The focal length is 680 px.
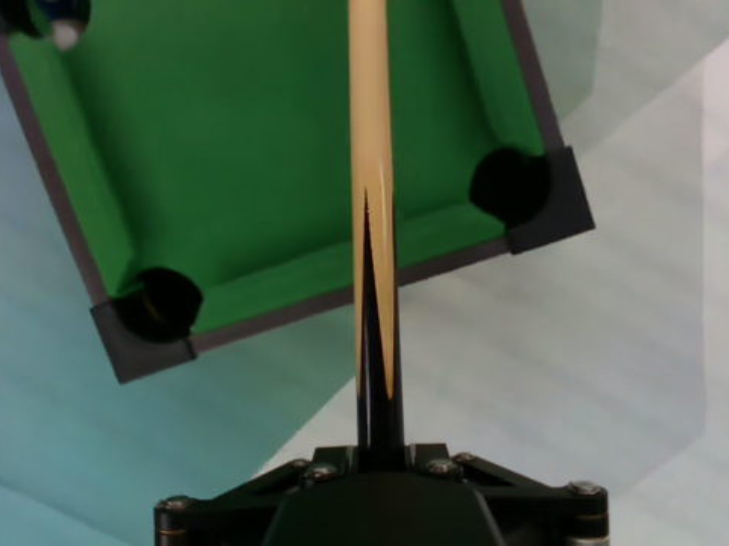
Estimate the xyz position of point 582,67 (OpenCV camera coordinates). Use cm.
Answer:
(11.7, -11.0, 36.7)

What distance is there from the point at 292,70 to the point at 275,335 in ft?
0.50

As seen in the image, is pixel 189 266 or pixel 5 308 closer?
pixel 189 266

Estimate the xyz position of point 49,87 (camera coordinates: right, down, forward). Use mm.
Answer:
(-142, -84, 317)

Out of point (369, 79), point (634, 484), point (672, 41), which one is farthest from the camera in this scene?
point (634, 484)

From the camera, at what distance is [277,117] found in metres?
0.33

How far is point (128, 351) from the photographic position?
327mm

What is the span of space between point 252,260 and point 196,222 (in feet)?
0.11

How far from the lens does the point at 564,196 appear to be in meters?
0.30

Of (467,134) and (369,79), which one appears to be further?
(467,134)

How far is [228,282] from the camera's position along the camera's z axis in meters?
0.32

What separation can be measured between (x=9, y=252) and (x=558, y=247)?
31.3cm

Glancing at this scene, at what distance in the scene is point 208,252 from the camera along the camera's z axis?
0.34 metres

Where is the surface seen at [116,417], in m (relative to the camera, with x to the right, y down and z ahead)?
(-0.147, 0.086, 0.413)

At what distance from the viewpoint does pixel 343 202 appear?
33.1 centimetres

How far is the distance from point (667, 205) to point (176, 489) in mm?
328

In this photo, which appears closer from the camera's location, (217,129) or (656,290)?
(217,129)

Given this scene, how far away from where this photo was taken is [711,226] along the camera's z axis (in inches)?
14.70

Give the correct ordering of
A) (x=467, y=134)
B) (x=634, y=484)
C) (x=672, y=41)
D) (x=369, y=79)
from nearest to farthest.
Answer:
(x=369, y=79) < (x=467, y=134) < (x=672, y=41) < (x=634, y=484)

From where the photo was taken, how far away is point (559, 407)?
393 mm

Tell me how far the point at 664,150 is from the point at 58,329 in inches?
14.08

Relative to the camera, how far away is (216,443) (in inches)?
16.18

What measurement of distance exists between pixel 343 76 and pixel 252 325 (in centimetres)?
12.4
